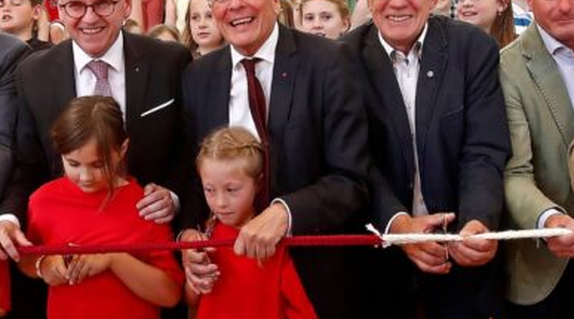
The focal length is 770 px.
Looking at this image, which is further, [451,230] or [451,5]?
[451,5]

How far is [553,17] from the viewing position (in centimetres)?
229

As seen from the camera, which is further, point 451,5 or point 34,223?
point 451,5

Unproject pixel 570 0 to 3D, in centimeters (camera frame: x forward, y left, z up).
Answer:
(226, -78, 44)

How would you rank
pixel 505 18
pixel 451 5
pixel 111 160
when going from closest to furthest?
pixel 111 160 < pixel 505 18 < pixel 451 5

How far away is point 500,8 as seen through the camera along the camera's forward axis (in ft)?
11.2

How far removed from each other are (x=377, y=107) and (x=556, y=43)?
0.54 m

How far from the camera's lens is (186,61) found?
7.96ft

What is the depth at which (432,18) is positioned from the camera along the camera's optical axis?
238 centimetres

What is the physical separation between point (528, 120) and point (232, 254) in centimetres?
96

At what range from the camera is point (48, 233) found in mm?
2149

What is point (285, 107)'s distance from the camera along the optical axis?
219 centimetres

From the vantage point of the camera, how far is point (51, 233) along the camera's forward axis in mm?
2146

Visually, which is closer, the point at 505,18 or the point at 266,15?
the point at 266,15

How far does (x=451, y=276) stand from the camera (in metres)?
2.25

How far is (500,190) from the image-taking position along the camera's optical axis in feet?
7.19

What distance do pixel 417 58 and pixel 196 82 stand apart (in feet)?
2.16

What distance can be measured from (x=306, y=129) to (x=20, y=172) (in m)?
0.90

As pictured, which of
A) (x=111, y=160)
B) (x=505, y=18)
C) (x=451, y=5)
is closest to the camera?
(x=111, y=160)

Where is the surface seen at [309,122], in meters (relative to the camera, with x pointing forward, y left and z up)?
(2.18, -0.06, 0.10)

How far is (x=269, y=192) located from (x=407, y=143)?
0.44 m

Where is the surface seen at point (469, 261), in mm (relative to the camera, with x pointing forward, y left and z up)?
(2021, -457, -260)

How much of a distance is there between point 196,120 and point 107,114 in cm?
29
